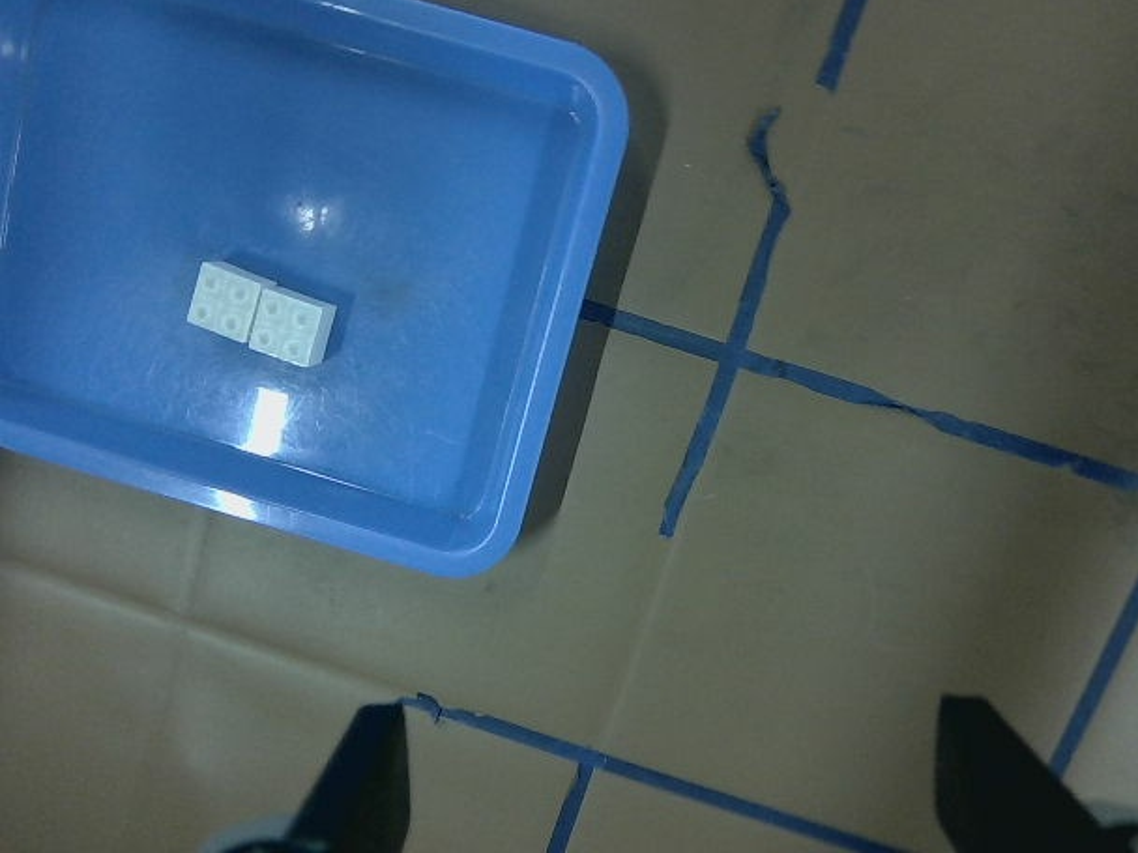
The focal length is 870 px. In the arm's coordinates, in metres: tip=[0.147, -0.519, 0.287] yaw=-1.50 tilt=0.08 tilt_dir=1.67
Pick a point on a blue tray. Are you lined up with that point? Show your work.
Blue tray: pixel (405, 159)
Spot straight below the gripper: (674, 450)
Error right in the picture ≈ -0.134 m
Error up in the picture ≈ 0.151 m
Picture right, in the arm's axes = (cos(yaw), sin(yaw)) = (cos(-1.50), sin(-1.50)) = (0.071, -0.997)
Picture up, in the arm's axes = (-sin(yaw), cos(yaw)) = (0.997, 0.071)
Move = error right × picture right + error up × picture up = -0.134 × (0.071, -0.997) + 0.151 × (0.997, 0.071) = (0.141, 0.144) m
New position = tip + move = (0.147, -0.519) + (0.141, 0.144) = (0.288, -0.375) m
Distance to move = √(0.141² + 0.144²) = 0.202 m
Lined up (within 0.02 m)? 0.202 ≥ 0.02, so no
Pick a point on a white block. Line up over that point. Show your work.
White block: pixel (292, 324)
Spot straight below the gripper: (674, 450)
Error right in the picture ≈ -0.192 m
Error up in the picture ≈ 0.069 m
Picture right, in the arm's axes = (cos(yaw), sin(yaw)) = (cos(-1.50), sin(-1.50)) = (0.071, -0.997)
Picture up, in the arm's axes = (-sin(yaw), cos(yaw)) = (0.997, 0.071)
Move = error right × picture right + error up × picture up = -0.192 × (0.071, -0.997) + 0.069 × (0.997, 0.071) = (0.055, 0.196) m
New position = tip + move = (0.147, -0.519) + (0.055, 0.196) = (0.202, -0.323) m
Distance to move = √(0.055² + 0.196²) = 0.204 m
Lined up already (within 0.02 m)? 0.204 ≥ 0.02, so no
